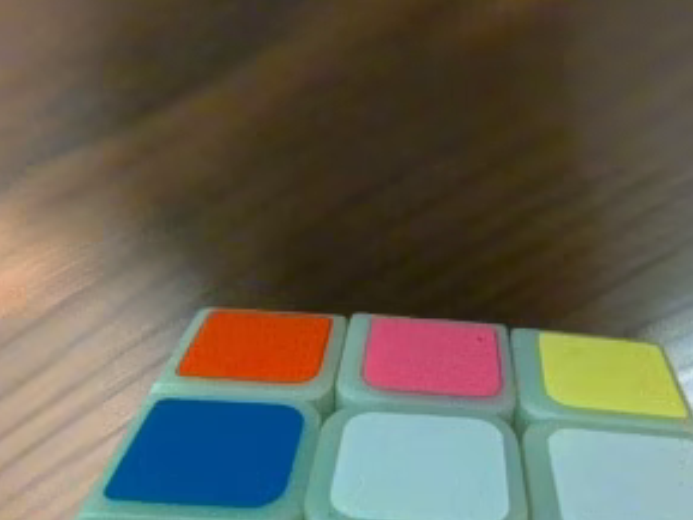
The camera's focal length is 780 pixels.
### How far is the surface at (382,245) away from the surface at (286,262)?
13 mm

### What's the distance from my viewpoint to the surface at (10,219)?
110 mm

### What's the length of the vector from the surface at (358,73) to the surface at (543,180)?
26 mm

